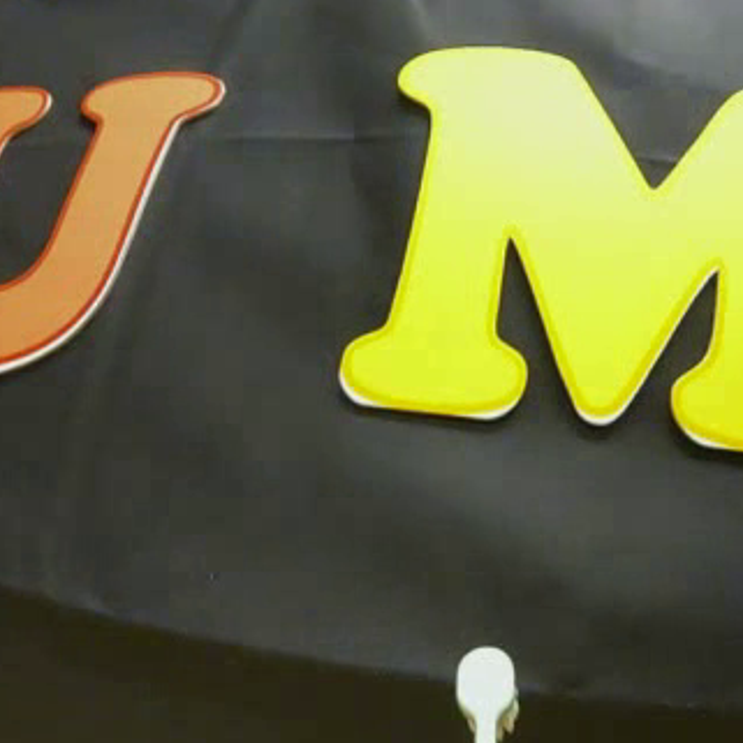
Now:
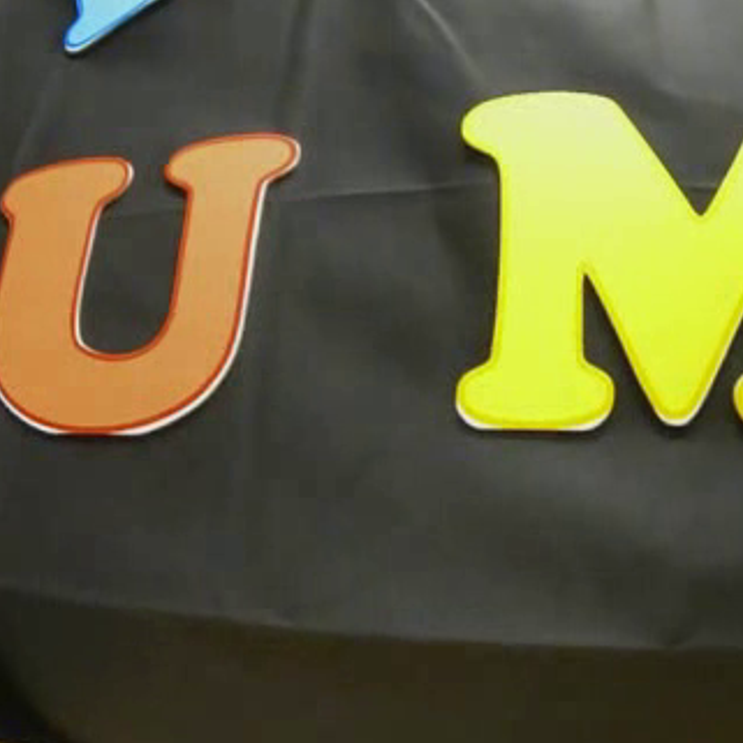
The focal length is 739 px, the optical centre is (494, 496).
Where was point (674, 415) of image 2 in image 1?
[596, 412]
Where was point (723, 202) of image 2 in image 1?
[681, 178]
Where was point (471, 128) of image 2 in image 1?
[409, 77]
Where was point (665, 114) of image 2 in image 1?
[628, 82]
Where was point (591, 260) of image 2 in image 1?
[519, 225]
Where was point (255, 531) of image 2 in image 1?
[87, 500]
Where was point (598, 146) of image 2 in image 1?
[547, 106]
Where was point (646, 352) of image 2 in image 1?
[571, 335]
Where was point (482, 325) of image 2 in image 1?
[384, 287]
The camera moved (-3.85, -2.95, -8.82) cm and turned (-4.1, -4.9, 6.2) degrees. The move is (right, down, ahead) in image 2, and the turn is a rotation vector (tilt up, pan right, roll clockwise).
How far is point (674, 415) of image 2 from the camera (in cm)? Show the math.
Match in image 1: (596, 412)
Lens distortion: too large to triangulate
Estimated depth ≈ 48.8 cm
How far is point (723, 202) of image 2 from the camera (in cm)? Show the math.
Match in image 1: (681, 178)
Lens distortion: too large to triangulate
Estimated depth ≈ 48.4 cm
